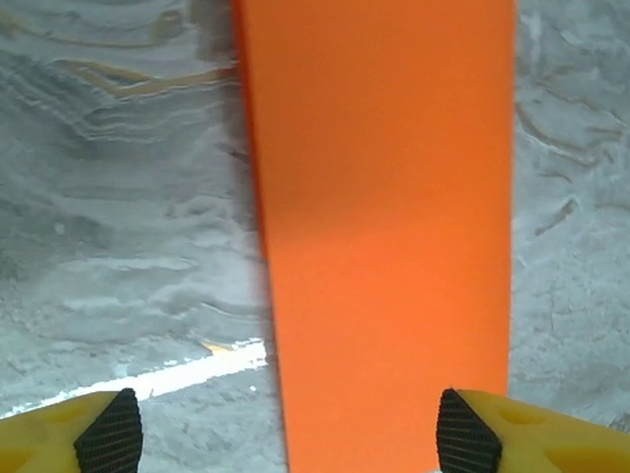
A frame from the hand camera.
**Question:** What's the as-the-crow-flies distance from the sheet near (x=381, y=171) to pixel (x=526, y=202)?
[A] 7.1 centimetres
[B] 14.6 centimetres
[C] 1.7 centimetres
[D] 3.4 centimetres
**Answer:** A

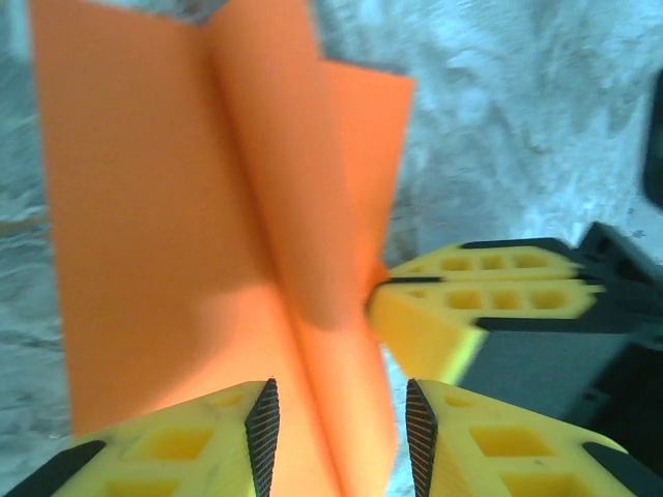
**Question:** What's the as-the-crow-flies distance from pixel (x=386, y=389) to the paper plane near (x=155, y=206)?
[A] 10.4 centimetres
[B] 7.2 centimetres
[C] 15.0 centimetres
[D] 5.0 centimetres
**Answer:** A

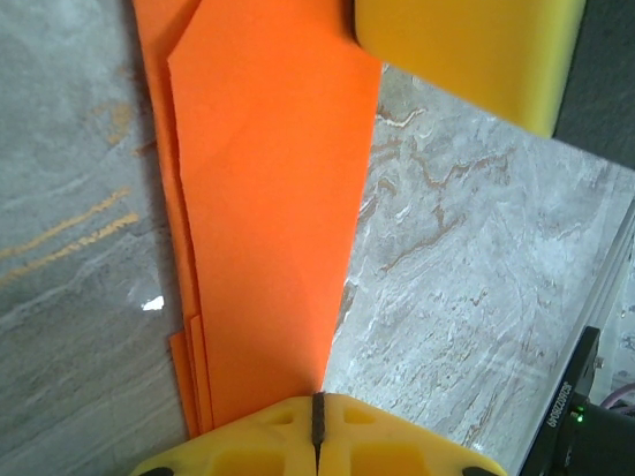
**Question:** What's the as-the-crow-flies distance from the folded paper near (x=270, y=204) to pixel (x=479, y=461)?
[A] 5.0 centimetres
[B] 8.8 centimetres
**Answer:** A

